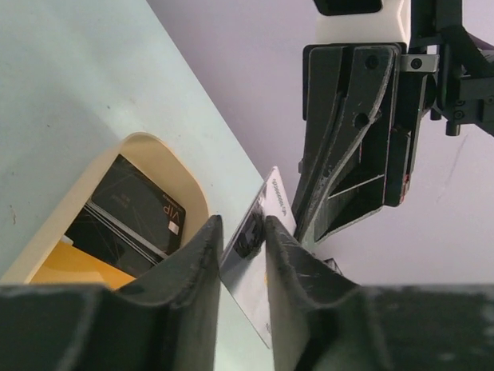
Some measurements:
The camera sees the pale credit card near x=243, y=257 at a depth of 0.142 m.
